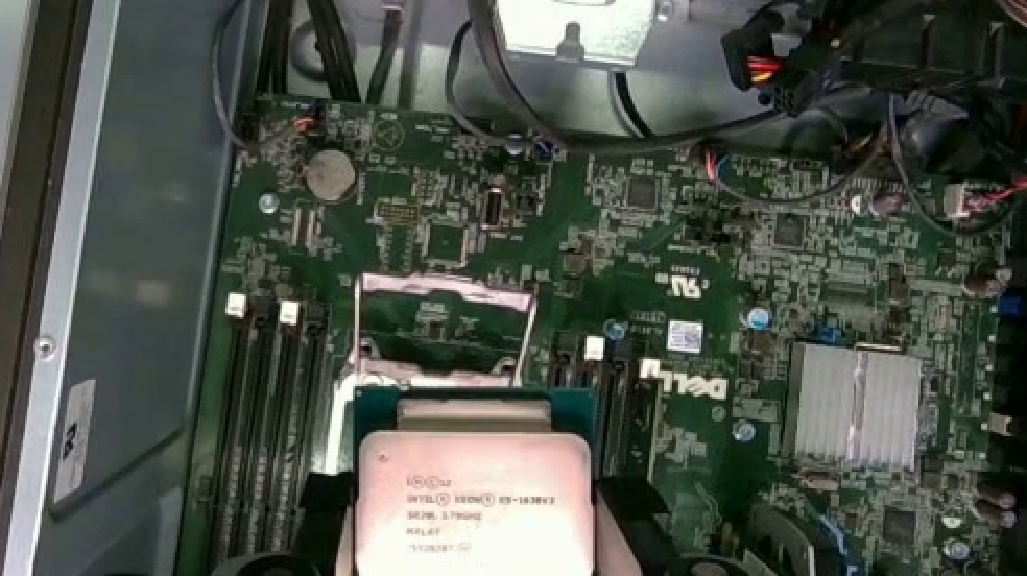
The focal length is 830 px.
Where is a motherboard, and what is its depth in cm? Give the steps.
Position in the image: (783, 360)
Edges: (209, 342), (991, 363)
Size in pixels = √((991 - 209)² + (363 - 342)²) = 782 px
Physical size ≈ 30.4 cm
Depth = focal length × physical size / size in pixels = 830 × 30.4 / 782 = 32.3 cm
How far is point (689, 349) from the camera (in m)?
0.32
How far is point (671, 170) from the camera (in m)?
0.33
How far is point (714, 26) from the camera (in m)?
0.34
